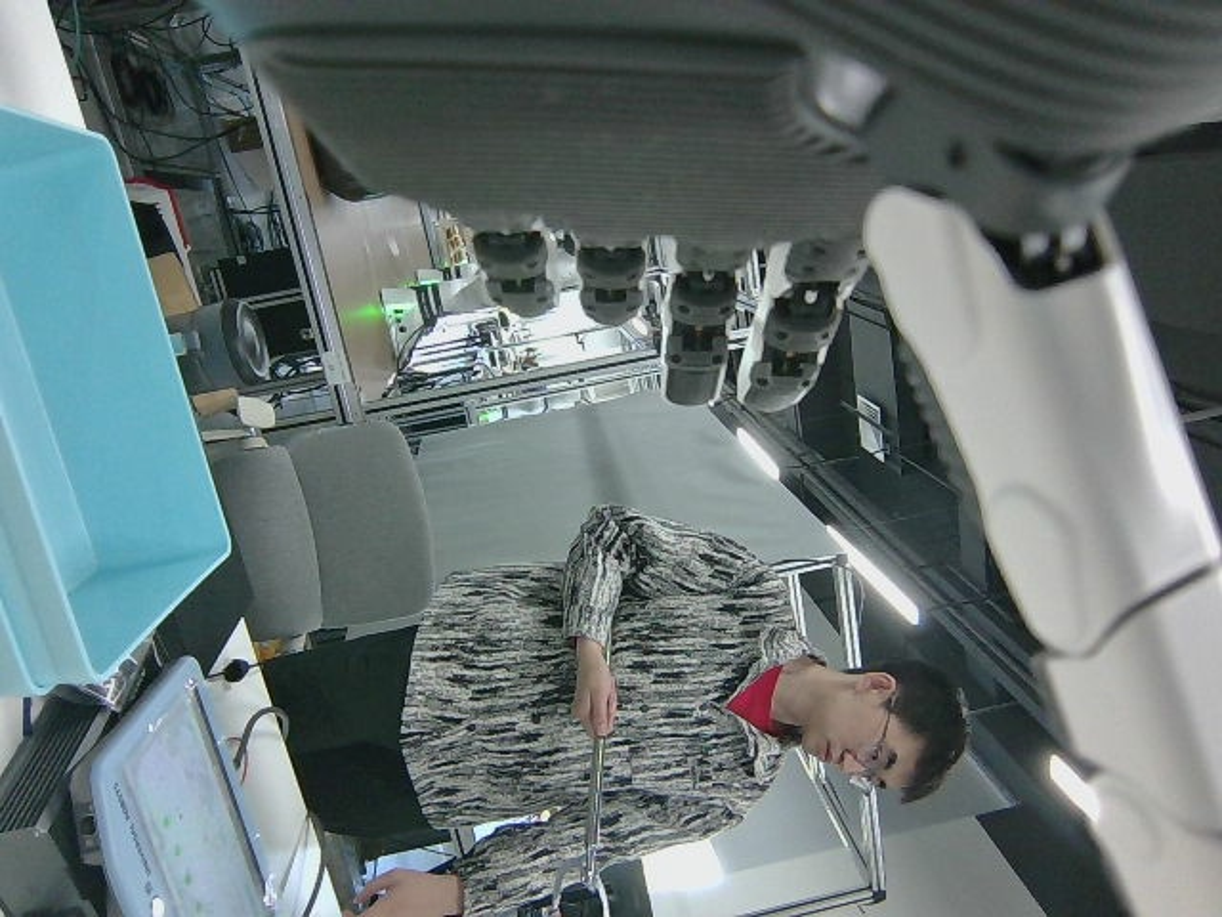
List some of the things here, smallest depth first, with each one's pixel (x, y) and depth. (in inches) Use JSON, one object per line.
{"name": "light blue plastic bin", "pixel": [111, 516], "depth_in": 26.7}
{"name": "gray office chair", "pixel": [331, 528], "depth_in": 76.1}

